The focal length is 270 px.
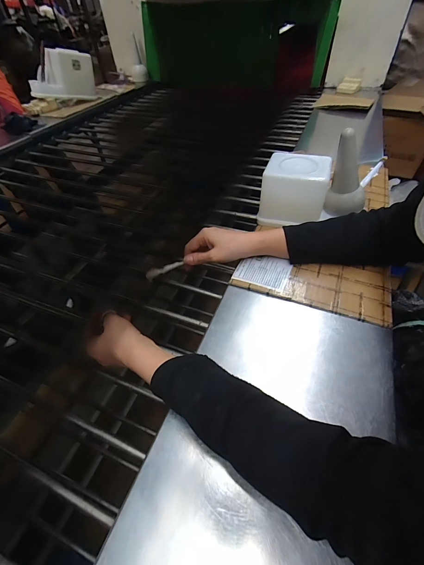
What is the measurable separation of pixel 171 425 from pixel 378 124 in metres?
1.587

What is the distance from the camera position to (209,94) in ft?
4.833

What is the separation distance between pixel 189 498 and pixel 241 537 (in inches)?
2.15

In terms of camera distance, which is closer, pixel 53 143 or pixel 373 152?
pixel 53 143

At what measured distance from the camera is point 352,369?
0.323 metres

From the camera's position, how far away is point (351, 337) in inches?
13.86

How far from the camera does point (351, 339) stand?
350mm

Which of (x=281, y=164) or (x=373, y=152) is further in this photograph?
(x=373, y=152)

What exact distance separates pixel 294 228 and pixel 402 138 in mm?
1358

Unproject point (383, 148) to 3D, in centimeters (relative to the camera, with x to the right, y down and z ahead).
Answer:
(87.5, -68.4, 135.1)

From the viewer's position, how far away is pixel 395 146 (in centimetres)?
134.6

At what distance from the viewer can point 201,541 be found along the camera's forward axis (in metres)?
0.234

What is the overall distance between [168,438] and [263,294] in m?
0.231

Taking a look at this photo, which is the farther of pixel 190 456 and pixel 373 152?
pixel 373 152

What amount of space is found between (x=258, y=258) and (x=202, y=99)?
4.673ft

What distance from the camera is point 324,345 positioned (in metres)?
0.345

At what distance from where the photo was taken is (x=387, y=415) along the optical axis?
11.24 inches

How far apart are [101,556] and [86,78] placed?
161.7cm

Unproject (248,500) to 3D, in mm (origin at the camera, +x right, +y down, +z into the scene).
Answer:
(34, 205, 249)

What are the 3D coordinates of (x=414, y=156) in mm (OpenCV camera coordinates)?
(1041, -651, 1364)

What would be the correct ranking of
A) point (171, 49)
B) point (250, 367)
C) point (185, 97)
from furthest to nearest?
point (185, 97), point (171, 49), point (250, 367)

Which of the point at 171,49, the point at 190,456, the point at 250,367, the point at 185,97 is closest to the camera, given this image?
the point at 190,456

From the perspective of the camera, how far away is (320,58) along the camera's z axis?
1228mm
